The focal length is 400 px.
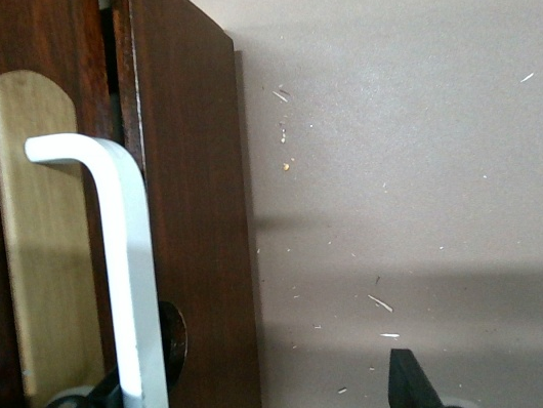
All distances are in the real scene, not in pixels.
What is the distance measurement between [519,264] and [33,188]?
0.770ft

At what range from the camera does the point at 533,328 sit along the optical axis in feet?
0.71

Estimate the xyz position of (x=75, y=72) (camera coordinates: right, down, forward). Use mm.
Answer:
(-70, -47, 144)

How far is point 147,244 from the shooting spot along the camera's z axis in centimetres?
12.2

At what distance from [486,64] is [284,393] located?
23.9 centimetres

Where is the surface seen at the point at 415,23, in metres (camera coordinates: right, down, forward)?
(0.082, -0.103, 0.229)

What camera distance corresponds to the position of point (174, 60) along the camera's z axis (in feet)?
0.62

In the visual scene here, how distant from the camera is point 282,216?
26.1cm

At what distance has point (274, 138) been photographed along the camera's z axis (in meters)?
0.26

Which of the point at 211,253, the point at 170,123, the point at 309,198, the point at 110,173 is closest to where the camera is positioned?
the point at 110,173

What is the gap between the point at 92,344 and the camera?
135 mm

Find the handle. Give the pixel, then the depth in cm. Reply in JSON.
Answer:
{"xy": [133, 280], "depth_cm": 11.5}

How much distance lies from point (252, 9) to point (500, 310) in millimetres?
238

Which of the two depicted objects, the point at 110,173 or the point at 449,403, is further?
the point at 449,403

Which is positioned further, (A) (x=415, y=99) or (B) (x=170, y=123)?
(A) (x=415, y=99)

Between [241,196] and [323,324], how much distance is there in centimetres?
9.9

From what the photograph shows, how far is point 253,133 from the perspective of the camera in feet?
0.87

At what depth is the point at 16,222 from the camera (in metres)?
0.11
